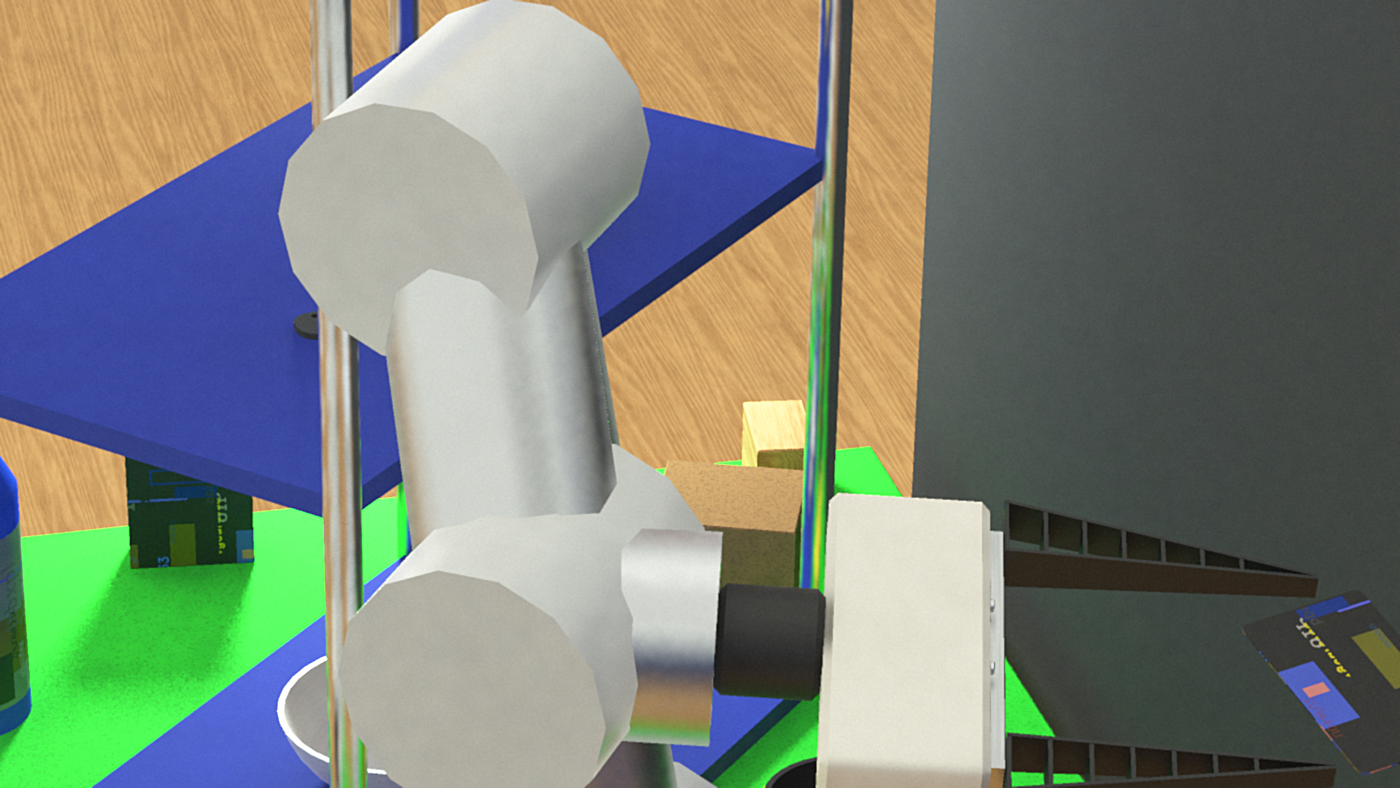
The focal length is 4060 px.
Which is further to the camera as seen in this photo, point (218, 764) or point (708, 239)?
point (218, 764)

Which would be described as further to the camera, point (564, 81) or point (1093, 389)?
point (1093, 389)

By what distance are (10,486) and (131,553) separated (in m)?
0.207

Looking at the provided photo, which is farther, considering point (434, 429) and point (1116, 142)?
point (1116, 142)

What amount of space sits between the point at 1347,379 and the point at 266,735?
2.086ft

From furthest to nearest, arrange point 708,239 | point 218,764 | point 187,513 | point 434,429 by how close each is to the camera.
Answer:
1. point 187,513
2. point 218,764
3. point 708,239
4. point 434,429

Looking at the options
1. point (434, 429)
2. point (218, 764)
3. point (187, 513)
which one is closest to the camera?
point (434, 429)

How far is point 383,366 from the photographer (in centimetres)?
184.1

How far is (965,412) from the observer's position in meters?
2.380

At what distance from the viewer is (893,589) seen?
5.049 feet

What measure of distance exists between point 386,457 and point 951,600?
1.076 feet

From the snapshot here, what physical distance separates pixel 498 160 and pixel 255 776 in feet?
2.253

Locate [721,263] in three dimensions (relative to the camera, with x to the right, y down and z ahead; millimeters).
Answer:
(25, -153, 4746)

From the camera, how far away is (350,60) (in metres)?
1.632

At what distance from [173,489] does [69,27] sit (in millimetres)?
3154

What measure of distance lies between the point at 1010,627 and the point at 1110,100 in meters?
0.382

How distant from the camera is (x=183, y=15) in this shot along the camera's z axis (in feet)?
17.725

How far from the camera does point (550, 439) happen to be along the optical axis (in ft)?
4.963

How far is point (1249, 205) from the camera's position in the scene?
1.914m

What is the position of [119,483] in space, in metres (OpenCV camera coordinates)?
(-0.606, 0.093, 4.238)

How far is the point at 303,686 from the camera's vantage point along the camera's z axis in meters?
2.111

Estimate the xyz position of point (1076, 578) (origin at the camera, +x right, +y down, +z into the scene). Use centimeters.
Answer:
(14.6, 7.1, 157.2)

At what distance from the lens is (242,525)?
2.313 meters
